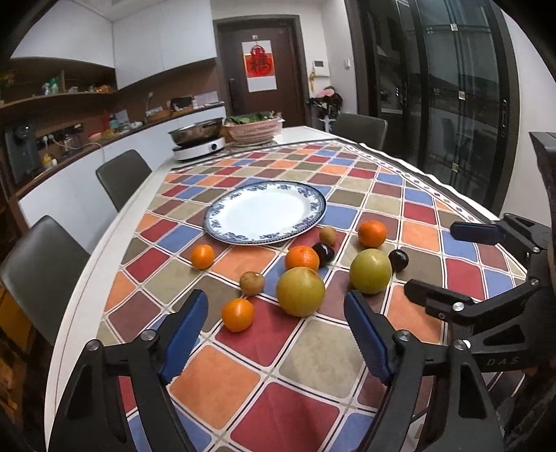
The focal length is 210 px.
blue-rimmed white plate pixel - (315, 205)
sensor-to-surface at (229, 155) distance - 0.789 m
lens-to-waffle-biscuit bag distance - no waffle-biscuit bag in this image
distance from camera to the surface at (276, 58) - 1.856 m
